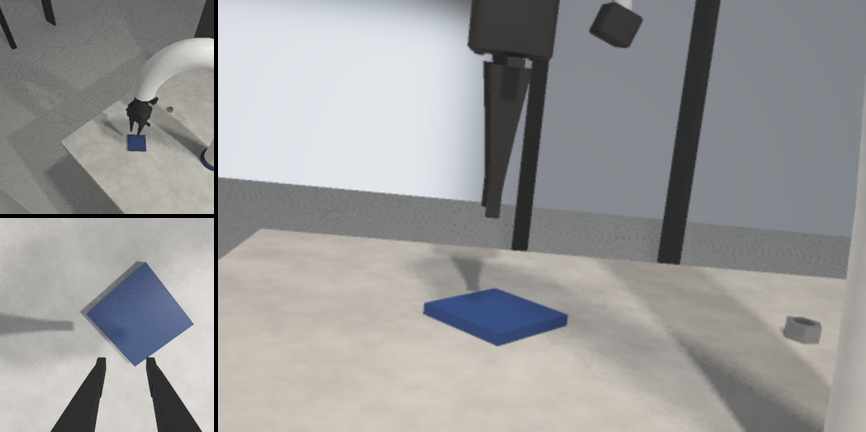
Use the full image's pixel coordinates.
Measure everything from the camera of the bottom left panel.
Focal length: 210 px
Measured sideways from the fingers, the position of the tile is 1.4cm to the right.
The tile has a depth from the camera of 20.4cm.
